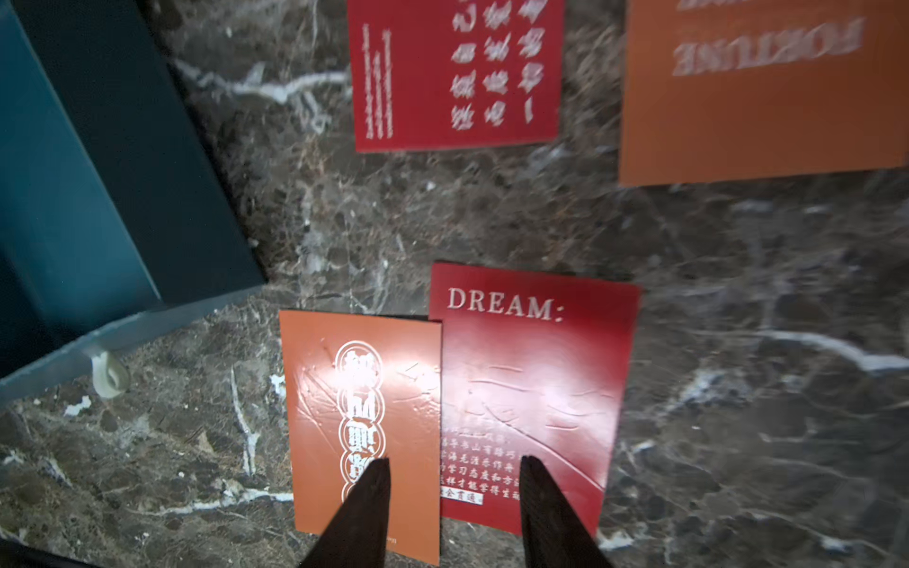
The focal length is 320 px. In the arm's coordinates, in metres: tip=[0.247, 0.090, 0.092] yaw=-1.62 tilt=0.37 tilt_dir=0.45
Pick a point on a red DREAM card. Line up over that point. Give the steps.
Red DREAM card: pixel (538, 332)
Spot straight below the gripper: (477, 372)
Gap right in the image ~ 0.030 m
Gap up in the image ~ 0.022 m
Image right, in the arm's axes = (cos(yaw), sin(yaw)) = (cos(-1.62), sin(-1.62)) = (-0.049, -0.999)
Image up, in the arm's axes = (-sin(yaw), cos(yaw)) = (0.999, -0.049)
Move = gap right * image right + gap up * image up = 0.030 * (-0.049, -0.999) + 0.022 * (0.999, -0.049) = (0.021, -0.031) m
New position = tip + move = (0.247, 0.090) + (0.021, -0.031) = (0.268, 0.059) m
Distance to move = sqrt(0.021**2 + (-0.031)**2) = 0.037 m
Lined up before the move (within 0.02 m)? 0.037 >= 0.02, so no
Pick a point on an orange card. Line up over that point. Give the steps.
Orange card: pixel (361, 363)
Spot straight below the gripper: (477, 372)
Gap right in the image ~ -0.067 m
Gap up in the image ~ 0.000 m
Image right, in the arm's axes = (cos(yaw), sin(yaw)) = (cos(-1.62), sin(-1.62)) = (-0.049, -0.999)
Image up, in the arm's axes = (-sin(yaw), cos(yaw)) = (0.999, -0.049)
Move = gap right * image right + gap up * image up = -0.067 * (-0.049, -0.999) + 0.000 * (0.999, -0.049) = (0.003, 0.067) m
New position = tip + move = (0.247, 0.090) + (0.003, 0.067) = (0.250, 0.157) m
Distance to move = sqrt(0.003**2 + 0.067**2) = 0.067 m
Lined up before the move (within 0.02 m)? 0.067 >= 0.02, so no
